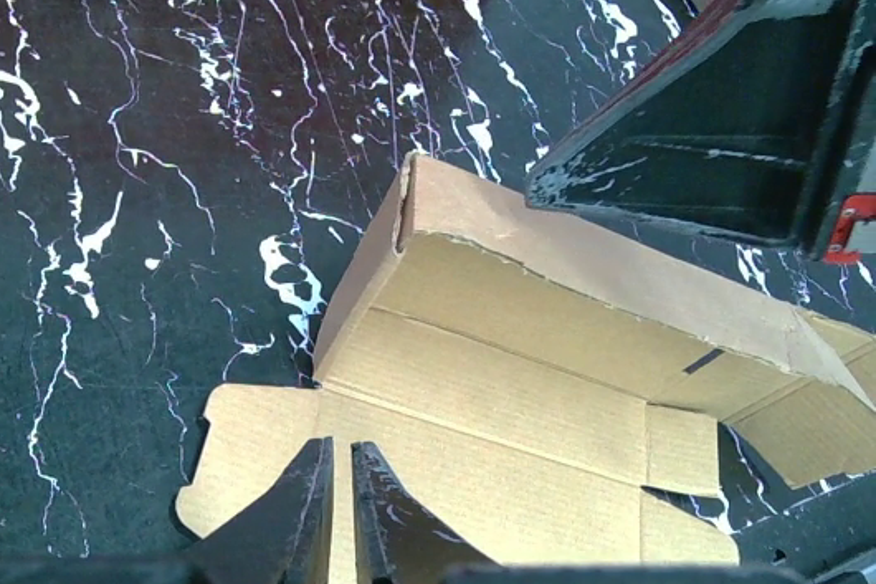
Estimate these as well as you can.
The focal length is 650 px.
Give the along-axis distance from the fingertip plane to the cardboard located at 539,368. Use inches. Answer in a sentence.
Along the gripper's pointing direction, the cardboard located at 539,368 lies ahead of the fingertips by 5.3in.
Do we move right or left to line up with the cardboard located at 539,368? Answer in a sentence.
To bring the tool in line with the cardboard located at 539,368, nudge it right.
